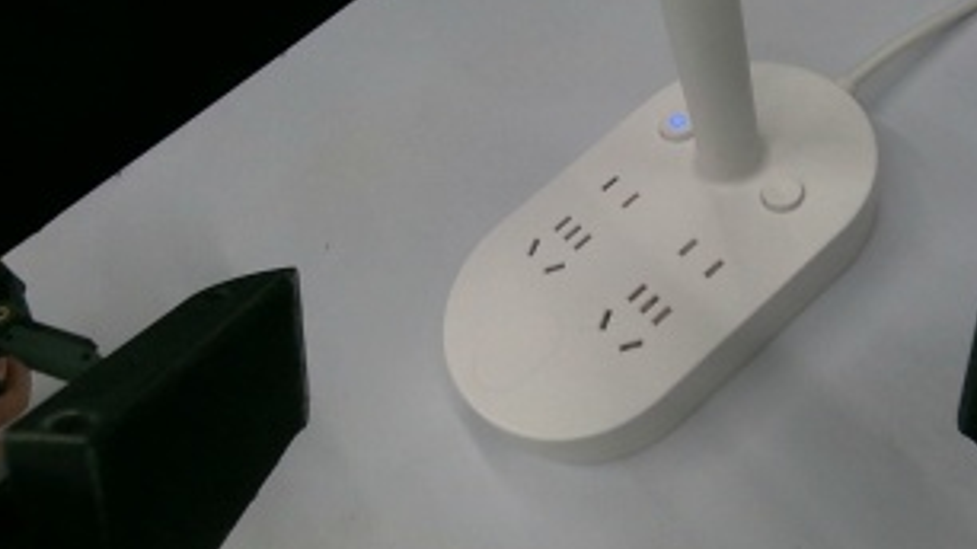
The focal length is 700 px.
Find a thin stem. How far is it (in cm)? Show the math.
Pixel: (700, 14)
Endpoints: (666, 20), (742, 9)
Apparent span = √((742 - 666)² + (20 - 9)²) = 77 px
Actual span ≈ 2.2 cm
Distance from the camera = focal length × actual span / apparent span = 700 × 2.2 / 77 = 20.0 cm
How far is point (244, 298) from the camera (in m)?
0.082
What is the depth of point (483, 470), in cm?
25.6
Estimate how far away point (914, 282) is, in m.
0.240
